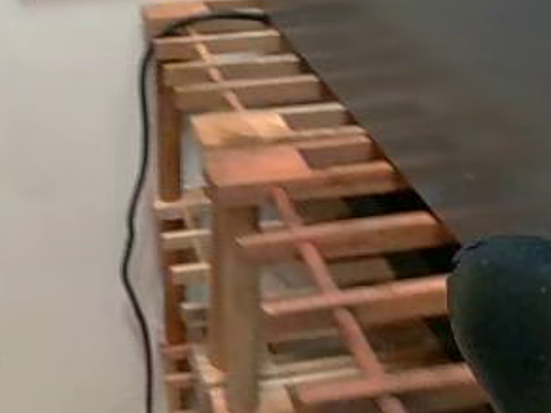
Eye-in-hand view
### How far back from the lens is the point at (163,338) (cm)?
78.0

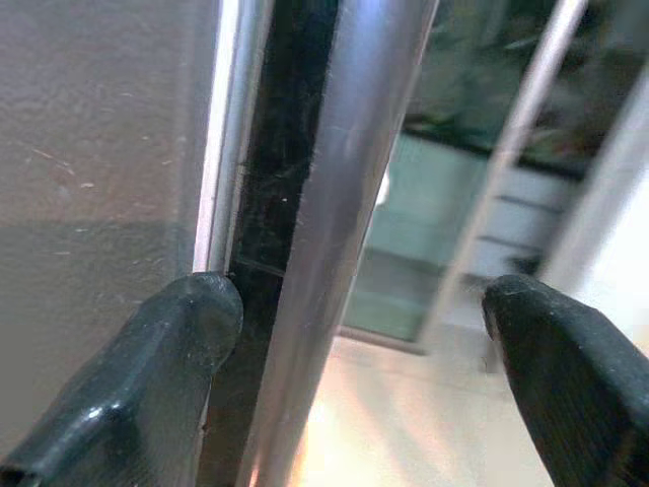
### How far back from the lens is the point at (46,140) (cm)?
9.5

